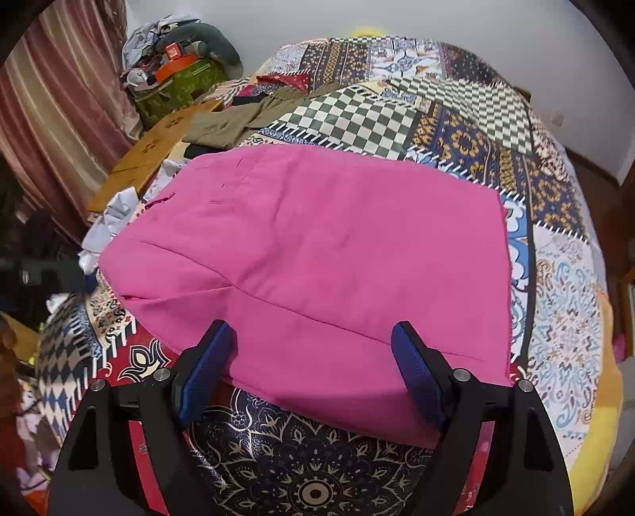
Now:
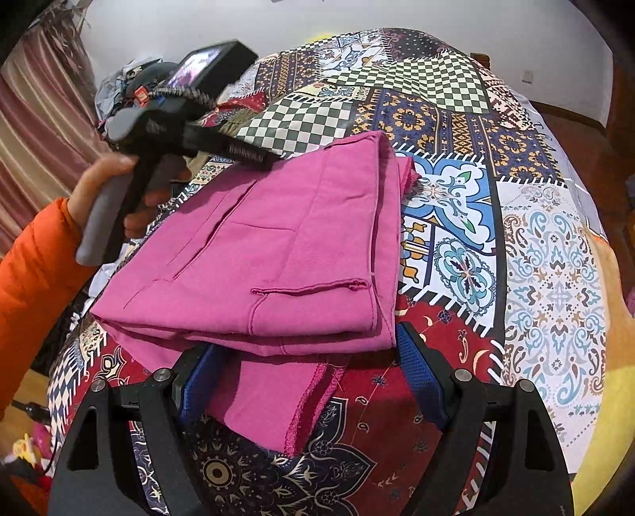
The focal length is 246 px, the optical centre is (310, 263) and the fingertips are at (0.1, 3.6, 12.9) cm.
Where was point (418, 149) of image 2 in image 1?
[470, 174]
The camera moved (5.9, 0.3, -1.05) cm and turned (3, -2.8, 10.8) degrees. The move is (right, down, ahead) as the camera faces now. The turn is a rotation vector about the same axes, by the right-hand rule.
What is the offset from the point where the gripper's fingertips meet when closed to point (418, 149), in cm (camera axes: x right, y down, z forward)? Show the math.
Same point in image 1: (470, 174)
Lens distortion: too large to triangulate
Depth ≈ 25.4 cm
Right of the camera ≈ 13.1 cm
Down from the camera ≈ -13.8 cm
Offset = (right, down, depth) - fingertips = (13.1, -13.8, 25.4) - (0.1, 3.6, 12.9) = (13.0, -17.4, 12.5) cm
Between the fingers? no
